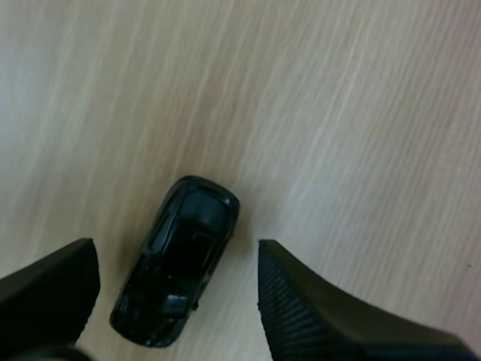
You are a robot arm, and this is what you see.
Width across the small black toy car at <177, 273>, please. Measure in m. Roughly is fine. ~0.03 m
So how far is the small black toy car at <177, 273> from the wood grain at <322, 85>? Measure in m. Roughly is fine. ~0.09 m
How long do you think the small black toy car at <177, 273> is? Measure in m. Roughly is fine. ~0.07 m
